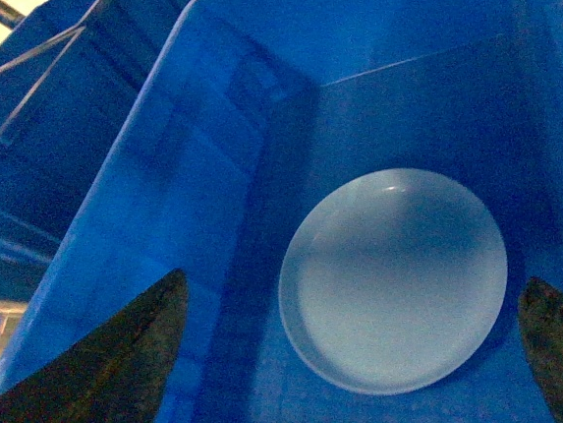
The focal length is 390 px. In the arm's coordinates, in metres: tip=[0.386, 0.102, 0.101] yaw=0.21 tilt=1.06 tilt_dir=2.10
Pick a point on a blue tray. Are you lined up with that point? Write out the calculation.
Blue tray: at (419, 118)
Where the gripper would land if lowered straight down: (479, 347)
Error right in the image ≈ -0.034 m
Error up in the image ≈ 0.230 m
Image right, in the arm's axes = (cos(yaw), sin(yaw)) = (cos(0.21), sin(0.21)) = (0.978, 0.208)
Image up, in the arm's axes = (-sin(yaw), cos(yaw)) = (-0.208, 0.978)
Move = error right × image right + error up × image up = -0.034 × (0.978, 0.208) + 0.230 × (-0.208, 0.978) = (-0.081, 0.218) m
New position = tip + move = (0.386, 0.102) + (-0.081, 0.218) = (0.305, 0.320) m
Length of the move = √((-0.081)² + 0.218²) = 0.233 m
Lined up (within 0.02 m)? 0.233 ≥ 0.02, so no
